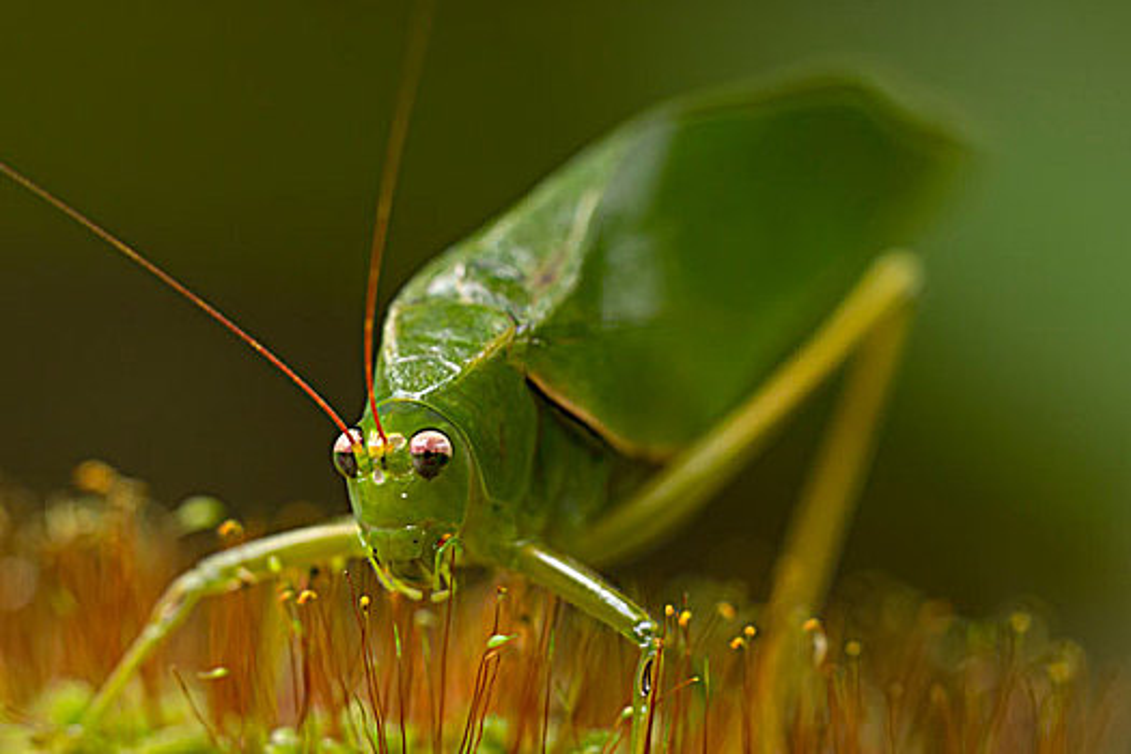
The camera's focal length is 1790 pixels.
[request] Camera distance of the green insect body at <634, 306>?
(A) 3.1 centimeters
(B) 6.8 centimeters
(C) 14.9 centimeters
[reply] (B) 6.8 centimeters
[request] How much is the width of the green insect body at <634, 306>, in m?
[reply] 0.011 meters.
